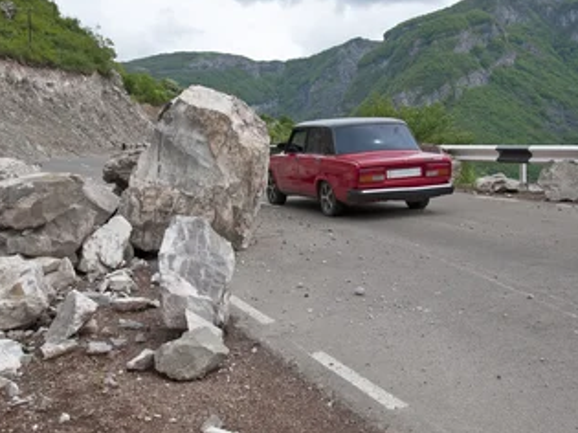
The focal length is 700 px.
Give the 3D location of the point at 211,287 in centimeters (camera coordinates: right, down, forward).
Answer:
(-64, 58, 578)

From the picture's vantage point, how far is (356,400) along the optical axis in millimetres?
4342

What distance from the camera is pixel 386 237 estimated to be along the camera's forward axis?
9.80 metres

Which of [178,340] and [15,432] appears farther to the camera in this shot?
[178,340]

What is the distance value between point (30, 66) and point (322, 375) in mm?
42289

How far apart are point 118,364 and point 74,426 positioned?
92 cm

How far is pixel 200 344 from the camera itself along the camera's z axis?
15.4 feet

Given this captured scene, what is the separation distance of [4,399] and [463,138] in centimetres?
2151

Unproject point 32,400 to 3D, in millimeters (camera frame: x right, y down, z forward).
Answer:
(-1595, 1143, 4272)

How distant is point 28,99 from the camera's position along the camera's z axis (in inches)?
1608

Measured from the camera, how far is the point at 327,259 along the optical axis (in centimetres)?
842

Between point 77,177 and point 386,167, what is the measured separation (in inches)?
216

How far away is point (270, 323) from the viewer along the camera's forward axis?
5.88 m

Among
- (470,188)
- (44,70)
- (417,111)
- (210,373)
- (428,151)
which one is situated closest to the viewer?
(210,373)

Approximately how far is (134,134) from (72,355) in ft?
153

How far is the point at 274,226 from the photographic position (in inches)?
436

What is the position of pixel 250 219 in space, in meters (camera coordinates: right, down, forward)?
(-0.52, 0.03, 9.27)

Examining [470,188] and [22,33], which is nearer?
[470,188]

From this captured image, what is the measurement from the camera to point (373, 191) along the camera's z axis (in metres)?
11.4

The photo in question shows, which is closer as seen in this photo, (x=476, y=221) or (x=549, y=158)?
(x=476, y=221)

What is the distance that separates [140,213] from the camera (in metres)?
8.18

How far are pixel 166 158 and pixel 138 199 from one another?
807 mm

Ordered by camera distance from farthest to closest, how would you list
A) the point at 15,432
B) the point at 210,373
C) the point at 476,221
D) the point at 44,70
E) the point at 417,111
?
the point at 44,70 → the point at 417,111 → the point at 476,221 → the point at 210,373 → the point at 15,432
